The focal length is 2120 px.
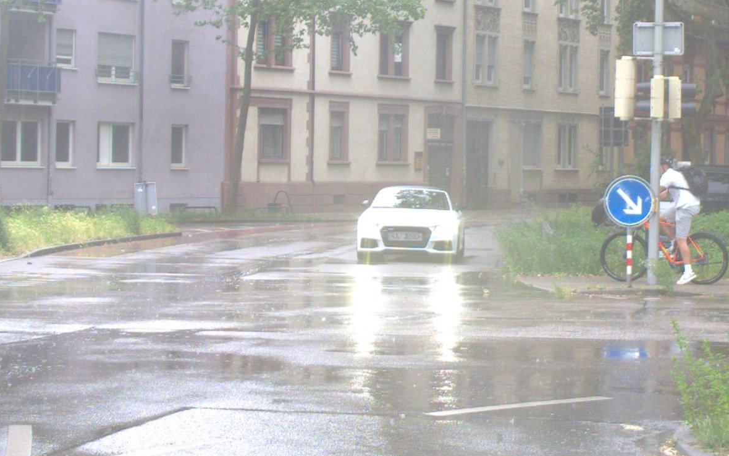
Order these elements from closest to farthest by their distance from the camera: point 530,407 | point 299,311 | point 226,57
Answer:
1. point 299,311
2. point 530,407
3. point 226,57

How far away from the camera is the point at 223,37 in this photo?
236 ft

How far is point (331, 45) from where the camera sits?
254 ft

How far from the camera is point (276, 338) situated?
57.7ft

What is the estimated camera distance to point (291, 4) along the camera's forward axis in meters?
65.3

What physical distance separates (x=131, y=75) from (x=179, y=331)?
50.3 metres

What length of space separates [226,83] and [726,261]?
43216 millimetres

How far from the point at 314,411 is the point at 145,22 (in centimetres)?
5658

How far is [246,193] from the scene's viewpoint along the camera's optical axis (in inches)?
2671

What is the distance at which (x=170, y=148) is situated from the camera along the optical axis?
69.5m

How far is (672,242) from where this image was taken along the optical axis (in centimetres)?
2968

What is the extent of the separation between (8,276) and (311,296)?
261 inches

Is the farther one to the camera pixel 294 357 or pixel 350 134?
pixel 350 134

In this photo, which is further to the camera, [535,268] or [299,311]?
[535,268]

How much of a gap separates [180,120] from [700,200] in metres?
41.3

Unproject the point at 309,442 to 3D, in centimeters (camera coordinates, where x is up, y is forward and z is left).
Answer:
(-113, 1121, 29)

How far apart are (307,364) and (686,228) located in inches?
627

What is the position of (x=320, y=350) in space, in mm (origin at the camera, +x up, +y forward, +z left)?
(-934, 16297, 335)

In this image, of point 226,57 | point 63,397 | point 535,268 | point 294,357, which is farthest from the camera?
point 226,57

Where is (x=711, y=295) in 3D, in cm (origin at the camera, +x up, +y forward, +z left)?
(-87, 2733, -448)

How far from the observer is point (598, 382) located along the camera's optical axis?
1085 inches

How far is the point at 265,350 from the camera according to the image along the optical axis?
636 inches

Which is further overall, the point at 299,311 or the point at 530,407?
the point at 530,407
